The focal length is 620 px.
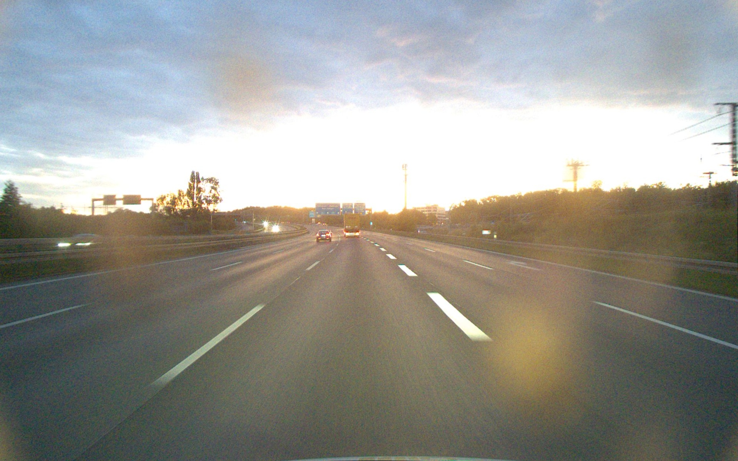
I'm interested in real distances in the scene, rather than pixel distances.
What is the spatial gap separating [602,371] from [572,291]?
30.6 ft

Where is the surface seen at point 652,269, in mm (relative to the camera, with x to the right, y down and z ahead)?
(9223, 1360, 20673)

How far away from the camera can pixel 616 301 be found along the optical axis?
13655 millimetres

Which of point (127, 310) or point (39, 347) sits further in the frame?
point (127, 310)

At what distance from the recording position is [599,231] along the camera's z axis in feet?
117

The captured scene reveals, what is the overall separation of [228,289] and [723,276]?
1335cm

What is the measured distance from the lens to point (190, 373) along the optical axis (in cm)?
671

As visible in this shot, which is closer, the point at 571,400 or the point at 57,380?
the point at 571,400

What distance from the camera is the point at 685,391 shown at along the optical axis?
19.8 feet

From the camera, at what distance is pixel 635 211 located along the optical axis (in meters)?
36.0

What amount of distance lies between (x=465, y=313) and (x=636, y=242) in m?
20.6

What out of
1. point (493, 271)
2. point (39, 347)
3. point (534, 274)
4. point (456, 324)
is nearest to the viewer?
point (39, 347)

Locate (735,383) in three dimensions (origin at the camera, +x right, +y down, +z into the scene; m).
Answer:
(3.69, 1.53, 6.36)

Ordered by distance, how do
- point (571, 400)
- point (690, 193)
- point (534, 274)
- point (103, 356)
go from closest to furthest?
point (571, 400) → point (103, 356) → point (534, 274) → point (690, 193)

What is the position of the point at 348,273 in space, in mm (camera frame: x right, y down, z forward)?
(-962, 1608, 22345)

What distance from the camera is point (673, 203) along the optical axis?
103 ft

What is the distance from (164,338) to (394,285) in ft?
31.2

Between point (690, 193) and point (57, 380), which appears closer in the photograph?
point (57, 380)

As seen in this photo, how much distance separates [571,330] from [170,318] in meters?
6.85

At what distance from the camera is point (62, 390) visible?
19.9 feet

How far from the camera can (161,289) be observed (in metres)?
16.5

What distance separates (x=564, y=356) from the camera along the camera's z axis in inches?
305

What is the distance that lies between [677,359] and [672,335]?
1866 millimetres
